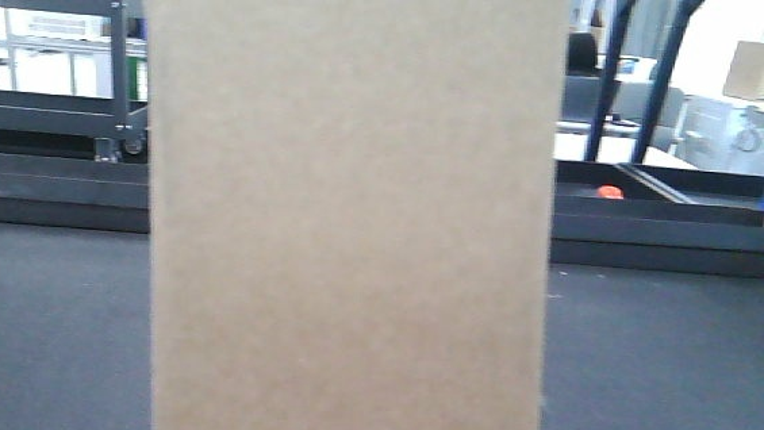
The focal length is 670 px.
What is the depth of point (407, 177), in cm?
8.4
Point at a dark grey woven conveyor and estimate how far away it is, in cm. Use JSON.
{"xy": [8, 326], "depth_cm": 73.8}
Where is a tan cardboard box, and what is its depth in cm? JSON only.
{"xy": [345, 271], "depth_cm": 8.6}
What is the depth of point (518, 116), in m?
0.084
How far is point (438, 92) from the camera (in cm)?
8.3
